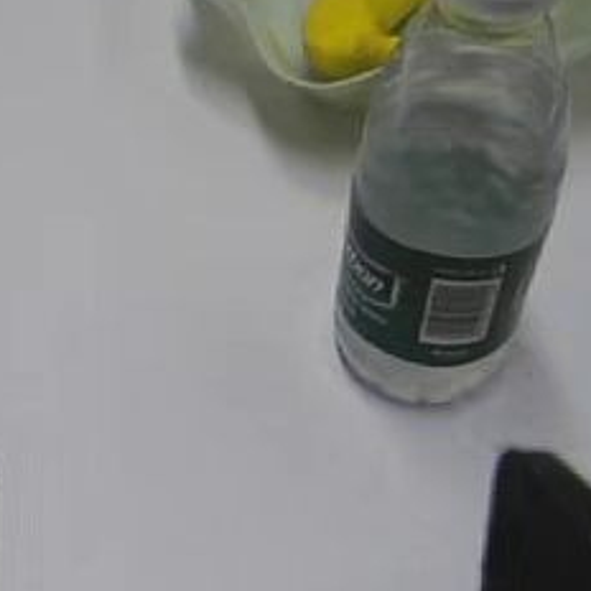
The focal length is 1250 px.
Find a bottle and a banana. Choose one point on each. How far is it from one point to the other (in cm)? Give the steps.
Bottle: at (457, 174), depth: about 33.9 cm
Banana: at (355, 14), depth: about 47.9 cm
Difference in the image plane: about 6.6 cm
Depth difference = 47.9 - 33.9 = 14.0 cm
Distance = sqrt(difference in the image plane^2 + depth difference^2) = sqrt(6.6^2 + 14.0^2) = 15.5 cm
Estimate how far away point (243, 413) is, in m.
0.41
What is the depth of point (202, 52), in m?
0.53
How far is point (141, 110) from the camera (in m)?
0.50
